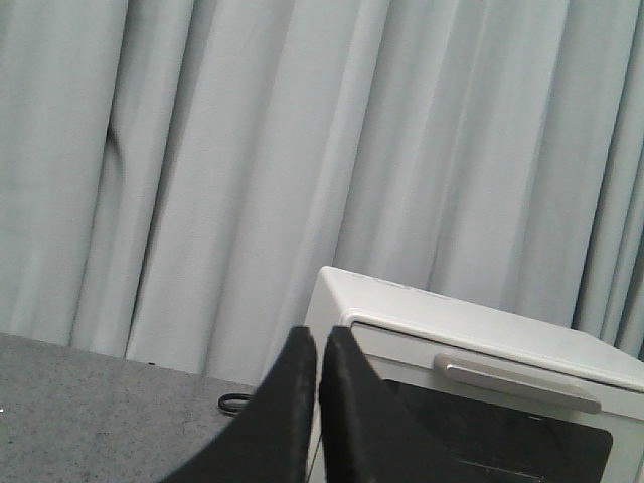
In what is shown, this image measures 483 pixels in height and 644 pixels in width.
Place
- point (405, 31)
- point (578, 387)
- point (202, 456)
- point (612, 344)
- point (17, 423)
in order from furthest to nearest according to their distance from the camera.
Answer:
1. point (612, 344)
2. point (405, 31)
3. point (17, 423)
4. point (578, 387)
5. point (202, 456)

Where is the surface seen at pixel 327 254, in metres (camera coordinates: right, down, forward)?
(0.007, 0.049, 0.687)

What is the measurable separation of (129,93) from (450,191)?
464 millimetres

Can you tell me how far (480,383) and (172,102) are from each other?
1.635ft

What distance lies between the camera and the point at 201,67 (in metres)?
0.641

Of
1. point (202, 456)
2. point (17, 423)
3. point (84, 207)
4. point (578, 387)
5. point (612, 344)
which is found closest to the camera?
point (202, 456)

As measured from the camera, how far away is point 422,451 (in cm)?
6.4

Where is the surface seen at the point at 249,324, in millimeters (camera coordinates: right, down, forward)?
(-103, 147, 688)

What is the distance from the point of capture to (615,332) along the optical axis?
30.11 inches

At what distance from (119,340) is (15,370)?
0.126 m

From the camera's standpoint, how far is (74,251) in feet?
2.132

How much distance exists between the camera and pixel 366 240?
716 mm

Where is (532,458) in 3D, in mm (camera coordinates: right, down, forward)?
(179, 204, 425)

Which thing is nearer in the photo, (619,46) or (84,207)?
(84,207)

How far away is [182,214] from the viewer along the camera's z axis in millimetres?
658

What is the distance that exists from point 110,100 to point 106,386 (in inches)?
13.96

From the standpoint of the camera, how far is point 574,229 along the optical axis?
74.2 centimetres

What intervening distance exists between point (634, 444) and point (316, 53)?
55.4 cm

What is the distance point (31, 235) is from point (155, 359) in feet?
0.748

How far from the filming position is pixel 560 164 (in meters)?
0.734

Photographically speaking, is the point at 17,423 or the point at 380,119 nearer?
the point at 17,423

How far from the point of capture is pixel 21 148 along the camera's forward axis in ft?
2.086
